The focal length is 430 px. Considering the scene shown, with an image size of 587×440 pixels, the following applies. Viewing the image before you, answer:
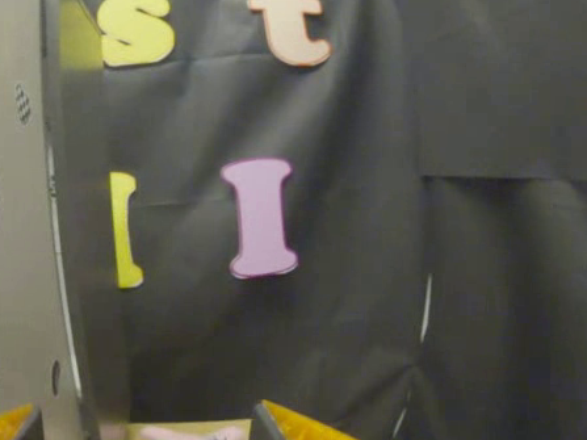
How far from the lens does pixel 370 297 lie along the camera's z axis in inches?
44.35

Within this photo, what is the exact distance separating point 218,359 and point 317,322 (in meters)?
0.277

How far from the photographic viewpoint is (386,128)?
1.109 m

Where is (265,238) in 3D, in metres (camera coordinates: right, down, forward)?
(-0.065, 0.050, 1.031)

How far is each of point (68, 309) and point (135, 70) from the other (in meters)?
0.767

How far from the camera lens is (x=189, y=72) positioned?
98.7cm

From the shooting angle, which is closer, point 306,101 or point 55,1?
point 55,1

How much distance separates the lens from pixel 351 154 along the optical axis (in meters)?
1.092

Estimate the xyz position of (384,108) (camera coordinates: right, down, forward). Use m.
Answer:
(0.259, -0.335, 1.106)

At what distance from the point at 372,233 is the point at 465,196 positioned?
0.272m

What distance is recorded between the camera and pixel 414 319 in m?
1.162

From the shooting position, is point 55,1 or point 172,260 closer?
point 55,1

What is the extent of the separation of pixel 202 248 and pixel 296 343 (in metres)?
0.377

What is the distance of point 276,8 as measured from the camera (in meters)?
1.026

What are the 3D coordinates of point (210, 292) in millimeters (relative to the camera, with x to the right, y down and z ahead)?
(-196, 200, 1012)

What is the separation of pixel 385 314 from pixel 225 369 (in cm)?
46.2

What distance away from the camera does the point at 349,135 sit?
3.570 ft

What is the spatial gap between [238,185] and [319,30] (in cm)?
53.6

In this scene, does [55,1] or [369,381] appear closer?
[55,1]

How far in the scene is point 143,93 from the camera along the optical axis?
3.159 feet

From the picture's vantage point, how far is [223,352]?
1036mm
